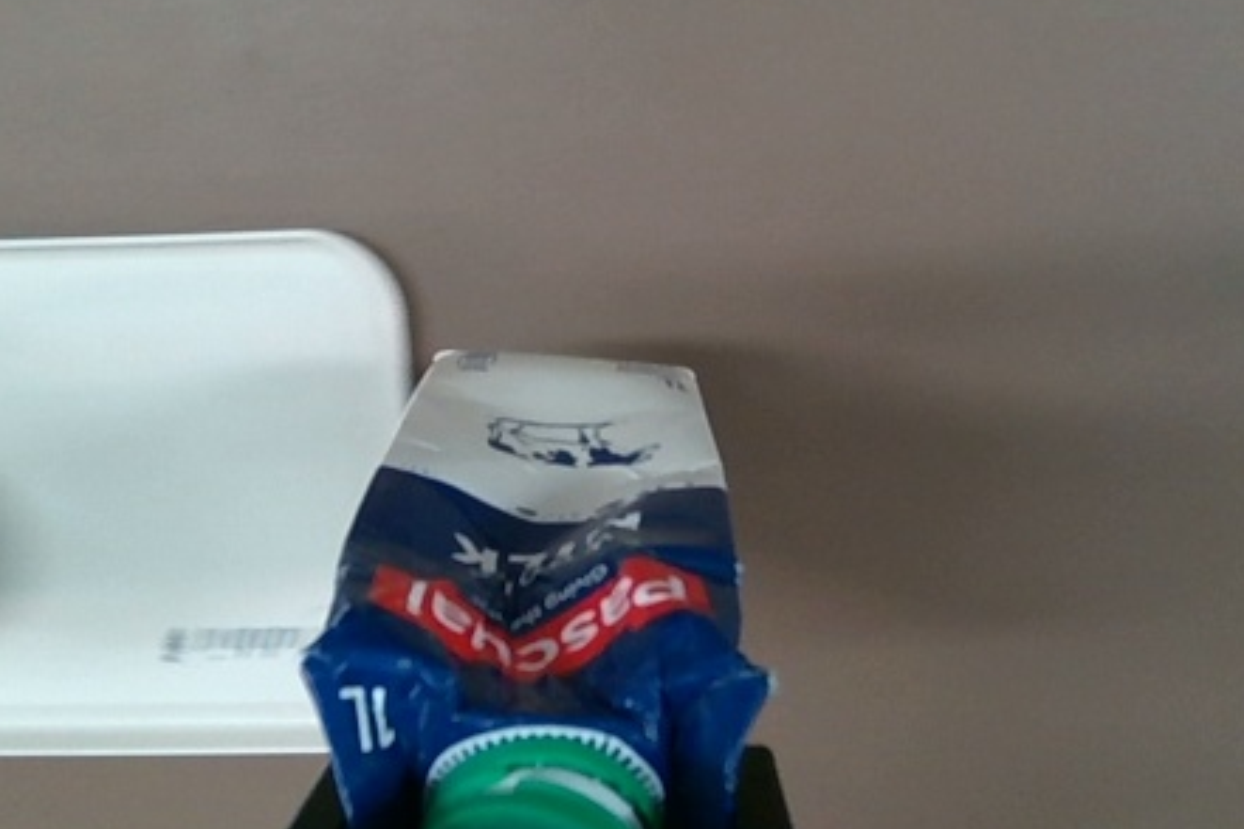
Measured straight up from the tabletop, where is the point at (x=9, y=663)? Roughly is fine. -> approximately 0 mm
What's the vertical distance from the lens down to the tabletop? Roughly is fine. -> approximately 412 mm
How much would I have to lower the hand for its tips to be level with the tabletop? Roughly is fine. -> approximately 271 mm
